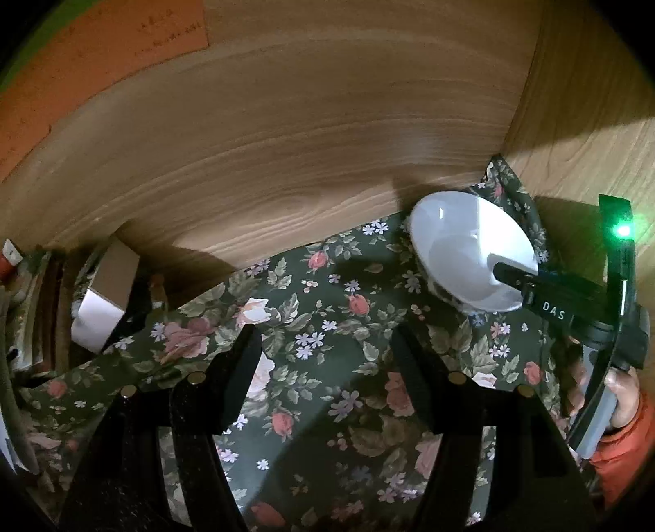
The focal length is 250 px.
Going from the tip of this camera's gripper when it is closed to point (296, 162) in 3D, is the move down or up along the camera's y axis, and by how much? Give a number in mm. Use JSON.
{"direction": "up", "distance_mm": 115}

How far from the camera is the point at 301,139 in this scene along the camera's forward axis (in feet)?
0.56

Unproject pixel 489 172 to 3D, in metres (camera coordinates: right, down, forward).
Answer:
(0.217, -0.122, 0.270)

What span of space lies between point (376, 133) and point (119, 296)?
23.9 cm

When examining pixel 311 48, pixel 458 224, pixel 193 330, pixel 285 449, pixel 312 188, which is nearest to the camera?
pixel 311 48

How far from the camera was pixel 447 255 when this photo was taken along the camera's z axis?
250mm

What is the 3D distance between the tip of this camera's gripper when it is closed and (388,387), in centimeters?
9.7

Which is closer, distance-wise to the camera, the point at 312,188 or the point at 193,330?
the point at 193,330

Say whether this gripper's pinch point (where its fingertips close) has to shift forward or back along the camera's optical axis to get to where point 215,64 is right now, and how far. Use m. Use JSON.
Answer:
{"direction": "back", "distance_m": 0.029}

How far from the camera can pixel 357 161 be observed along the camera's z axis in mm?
210

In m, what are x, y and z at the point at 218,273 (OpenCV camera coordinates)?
(-0.113, 0.010, 0.244)

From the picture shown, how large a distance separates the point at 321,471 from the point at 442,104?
0.33 metres

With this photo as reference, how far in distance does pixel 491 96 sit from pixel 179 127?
291mm

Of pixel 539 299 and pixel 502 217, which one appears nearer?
pixel 539 299

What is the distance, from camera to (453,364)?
18.9cm

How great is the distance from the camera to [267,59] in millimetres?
112

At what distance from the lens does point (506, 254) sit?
0.23m

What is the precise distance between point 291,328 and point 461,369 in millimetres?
158

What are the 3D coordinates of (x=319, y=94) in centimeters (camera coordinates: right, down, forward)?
(-0.5, -11.8, 14.6)

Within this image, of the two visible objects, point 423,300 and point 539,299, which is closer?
point 539,299

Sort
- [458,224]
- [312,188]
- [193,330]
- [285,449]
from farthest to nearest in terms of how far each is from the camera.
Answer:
[458,224] → [312,188] → [193,330] → [285,449]

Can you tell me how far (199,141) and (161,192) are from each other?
0.165 feet

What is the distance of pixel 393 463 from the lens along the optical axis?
0.475ft

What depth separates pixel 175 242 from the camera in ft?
0.64

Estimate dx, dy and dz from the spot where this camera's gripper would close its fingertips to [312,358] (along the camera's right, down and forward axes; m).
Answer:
(-0.012, 0.043, 0.066)

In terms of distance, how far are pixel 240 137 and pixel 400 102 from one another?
0.13 meters

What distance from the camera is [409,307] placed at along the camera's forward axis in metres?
0.22
